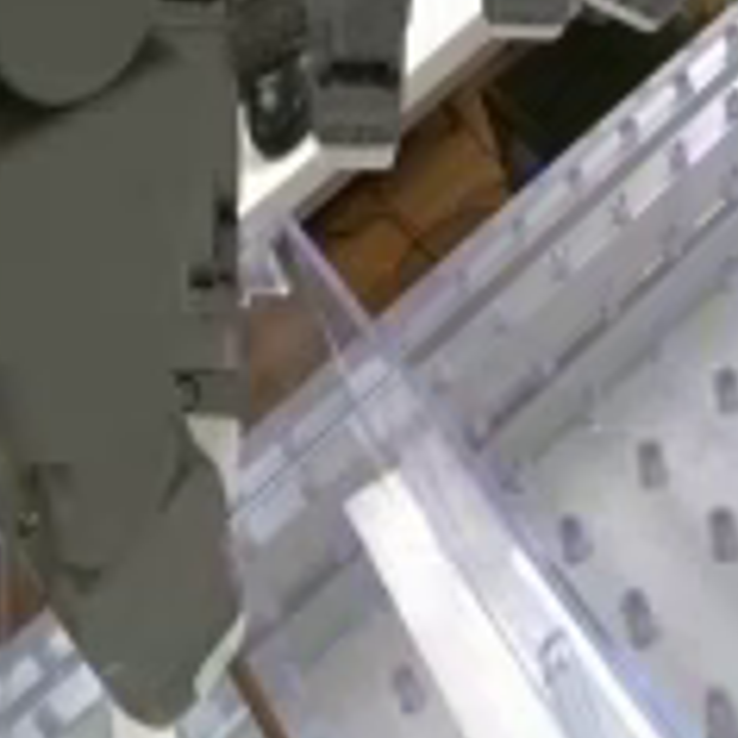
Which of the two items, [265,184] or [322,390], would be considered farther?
[265,184]

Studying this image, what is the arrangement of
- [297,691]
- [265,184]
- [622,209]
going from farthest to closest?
[265,184], [622,209], [297,691]

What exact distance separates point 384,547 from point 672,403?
0.082m

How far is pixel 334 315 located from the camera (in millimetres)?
234

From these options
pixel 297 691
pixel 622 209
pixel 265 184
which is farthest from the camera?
pixel 265 184

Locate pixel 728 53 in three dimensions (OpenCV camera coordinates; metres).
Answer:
(0.132, -0.088, 0.316)

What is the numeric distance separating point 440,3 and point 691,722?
526mm

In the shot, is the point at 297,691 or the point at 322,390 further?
the point at 322,390

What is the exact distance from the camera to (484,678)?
0.205 meters

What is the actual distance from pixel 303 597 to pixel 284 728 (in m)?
0.033

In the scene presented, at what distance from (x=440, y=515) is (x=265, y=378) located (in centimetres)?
9.0

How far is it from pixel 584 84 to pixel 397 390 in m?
0.896

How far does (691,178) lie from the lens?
28.5 centimetres

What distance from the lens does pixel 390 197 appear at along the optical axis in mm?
1920

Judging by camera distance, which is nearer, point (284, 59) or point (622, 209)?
point (622, 209)

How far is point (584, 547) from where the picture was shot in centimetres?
21.9

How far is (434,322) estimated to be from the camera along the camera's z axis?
0.302 meters

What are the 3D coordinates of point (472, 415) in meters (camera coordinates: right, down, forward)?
(0.031, 0.010, 0.266)

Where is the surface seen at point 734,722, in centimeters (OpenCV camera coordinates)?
(7.1, 5.2, 17.8)

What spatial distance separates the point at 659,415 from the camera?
9.15 inches

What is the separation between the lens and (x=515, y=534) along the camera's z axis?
14.1cm

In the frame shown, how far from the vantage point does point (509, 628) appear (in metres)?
0.193

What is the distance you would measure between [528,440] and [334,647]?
6.9 centimetres
